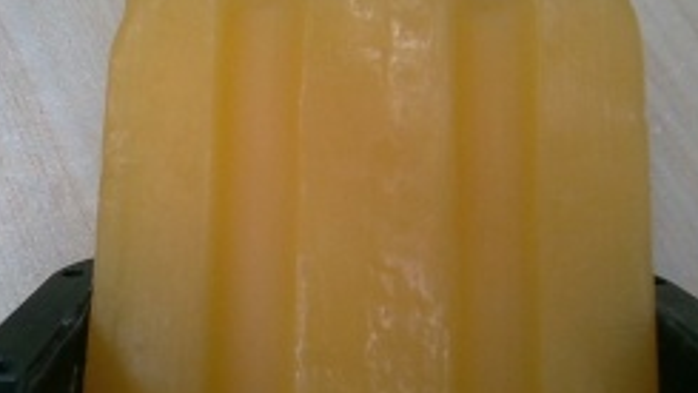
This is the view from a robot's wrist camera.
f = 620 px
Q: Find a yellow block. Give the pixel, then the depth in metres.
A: (x=371, y=289), 0.07 meters
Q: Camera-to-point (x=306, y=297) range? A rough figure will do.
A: 0.07 meters.
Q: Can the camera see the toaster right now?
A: No.
